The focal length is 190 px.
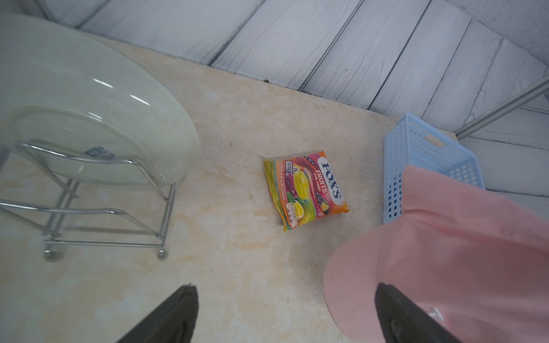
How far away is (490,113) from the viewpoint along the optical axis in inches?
24.70

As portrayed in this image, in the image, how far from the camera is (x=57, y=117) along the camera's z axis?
140mm

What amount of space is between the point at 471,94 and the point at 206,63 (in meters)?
0.733

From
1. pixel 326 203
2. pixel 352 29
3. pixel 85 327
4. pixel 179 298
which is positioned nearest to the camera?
pixel 179 298

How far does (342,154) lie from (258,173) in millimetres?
219

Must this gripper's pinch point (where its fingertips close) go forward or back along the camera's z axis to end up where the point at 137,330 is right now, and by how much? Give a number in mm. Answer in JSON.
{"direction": "back", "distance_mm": 32}

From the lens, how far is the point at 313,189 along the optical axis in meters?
0.356

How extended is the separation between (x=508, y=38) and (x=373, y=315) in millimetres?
651

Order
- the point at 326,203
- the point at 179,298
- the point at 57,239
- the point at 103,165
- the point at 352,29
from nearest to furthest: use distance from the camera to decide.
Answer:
the point at 179,298, the point at 103,165, the point at 57,239, the point at 326,203, the point at 352,29

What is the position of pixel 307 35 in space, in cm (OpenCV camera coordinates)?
(5.5, -28.2, 39.4)

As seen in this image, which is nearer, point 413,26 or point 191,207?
point 191,207

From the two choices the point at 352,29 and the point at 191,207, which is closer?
the point at 191,207

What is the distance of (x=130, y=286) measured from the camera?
0.775 ft

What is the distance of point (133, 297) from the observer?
0.765 feet

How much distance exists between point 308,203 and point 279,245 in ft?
0.278

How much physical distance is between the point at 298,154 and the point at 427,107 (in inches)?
18.81

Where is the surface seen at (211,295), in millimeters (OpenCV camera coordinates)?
(-96, 147, 263)

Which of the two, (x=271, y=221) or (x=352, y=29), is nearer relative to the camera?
(x=271, y=221)

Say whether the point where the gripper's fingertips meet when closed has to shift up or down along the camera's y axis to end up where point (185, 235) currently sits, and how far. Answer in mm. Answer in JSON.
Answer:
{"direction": "down", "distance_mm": 22}

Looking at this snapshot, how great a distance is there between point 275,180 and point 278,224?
7.3 cm

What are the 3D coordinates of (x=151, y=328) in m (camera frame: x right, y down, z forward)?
(-0.044, 0.046, 0.064)

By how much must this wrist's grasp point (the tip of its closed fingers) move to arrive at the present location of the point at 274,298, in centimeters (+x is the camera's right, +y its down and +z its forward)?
(-1.0, 11.4, 19.5)

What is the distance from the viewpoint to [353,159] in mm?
465

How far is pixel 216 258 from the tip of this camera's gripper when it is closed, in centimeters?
21.7

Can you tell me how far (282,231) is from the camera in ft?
1.094

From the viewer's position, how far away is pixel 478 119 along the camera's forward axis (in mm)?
651

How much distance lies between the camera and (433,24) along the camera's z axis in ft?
1.319
